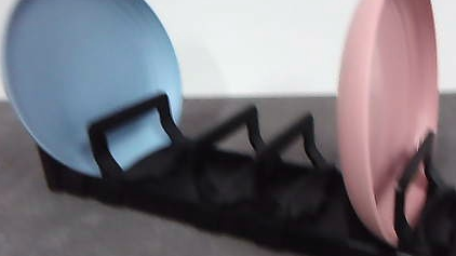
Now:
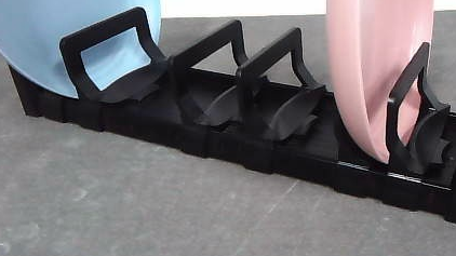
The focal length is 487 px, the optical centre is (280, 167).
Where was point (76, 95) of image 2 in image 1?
[99, 174]
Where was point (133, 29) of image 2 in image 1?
[155, 109]
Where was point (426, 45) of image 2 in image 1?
[429, 131]
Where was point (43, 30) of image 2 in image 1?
[71, 113]
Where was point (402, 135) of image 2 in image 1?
[410, 218]
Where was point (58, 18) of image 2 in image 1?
[87, 102]
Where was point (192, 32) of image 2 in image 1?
[209, 111]
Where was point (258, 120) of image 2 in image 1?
[271, 200]
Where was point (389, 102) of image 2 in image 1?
[395, 186]
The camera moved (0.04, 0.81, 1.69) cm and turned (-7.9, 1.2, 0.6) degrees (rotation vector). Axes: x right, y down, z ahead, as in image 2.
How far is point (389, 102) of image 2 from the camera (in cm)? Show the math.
Match in image 1: (395, 186)
Lens distortion: small
Corrected for the turn = (395, 186) rotated by (7.9, -1.2, -0.6) degrees = (385, 118)
Shift in y = 118 - 102 = 16 px
Pixels from centre = 118 - 167 = -49 px
Depth = (focal length · move down - pixels from centre · move ahead) / shift = (487 · 0.81 - (-49) · 1.69) / 16 = (394.47 - (-82.81)) / 16 = 477.28 / 16 = 29.8 cm
